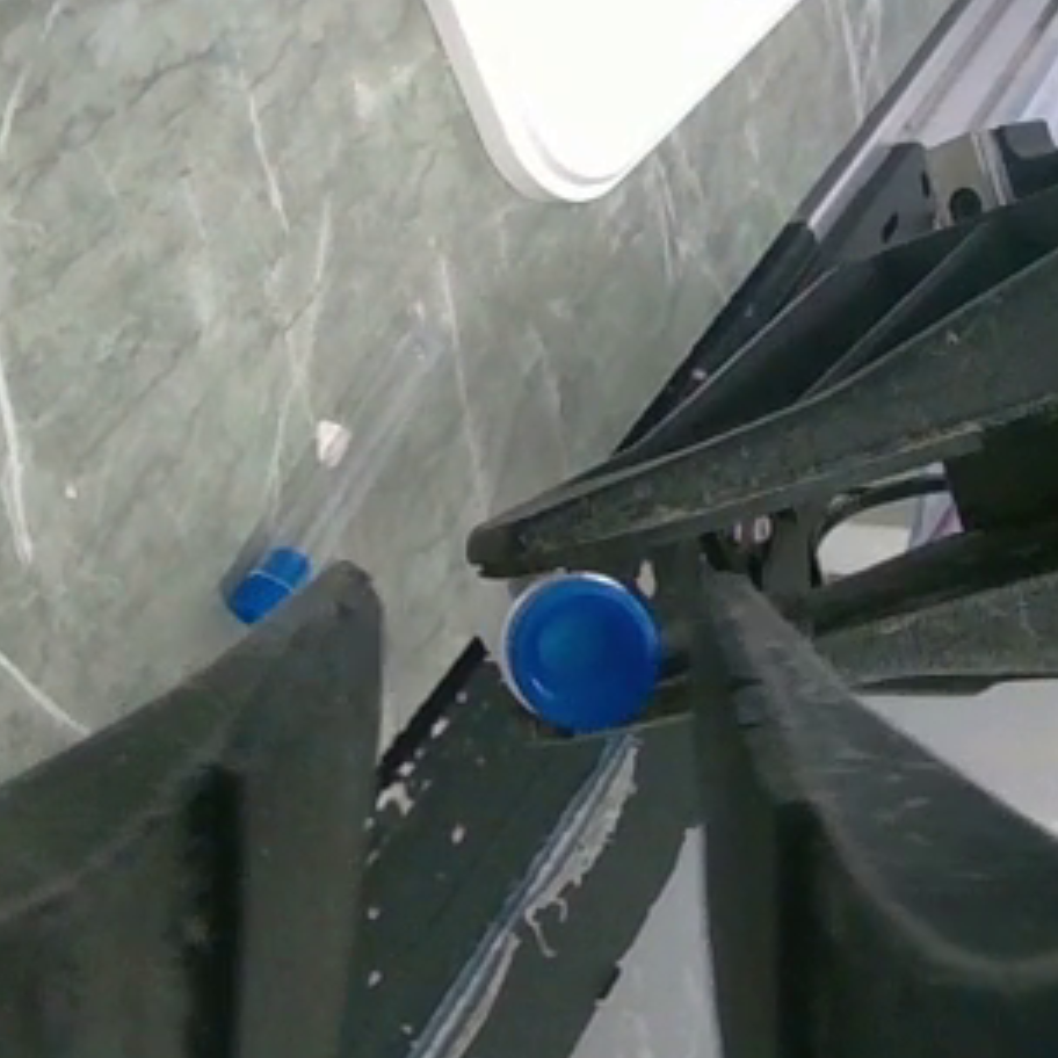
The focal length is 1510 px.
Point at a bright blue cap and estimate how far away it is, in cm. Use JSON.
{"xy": [582, 635], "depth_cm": 13.6}
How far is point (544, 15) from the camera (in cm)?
39.1
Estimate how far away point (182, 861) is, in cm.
8.4
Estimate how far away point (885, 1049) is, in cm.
6.1
